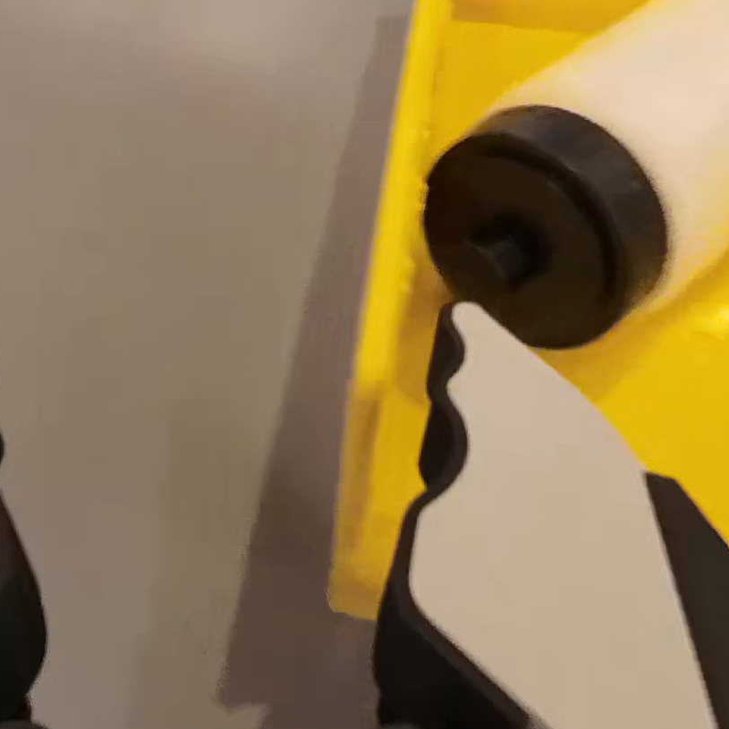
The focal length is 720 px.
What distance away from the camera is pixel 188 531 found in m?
0.19

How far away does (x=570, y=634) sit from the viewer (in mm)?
74

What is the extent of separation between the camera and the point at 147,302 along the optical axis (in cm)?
23.1

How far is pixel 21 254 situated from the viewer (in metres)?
0.23

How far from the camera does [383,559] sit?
0.484 feet

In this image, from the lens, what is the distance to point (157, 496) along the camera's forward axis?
7.77 inches

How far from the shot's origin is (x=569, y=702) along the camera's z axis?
0.07 metres

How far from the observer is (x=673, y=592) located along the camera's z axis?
81mm

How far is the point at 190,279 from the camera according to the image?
0.24 metres
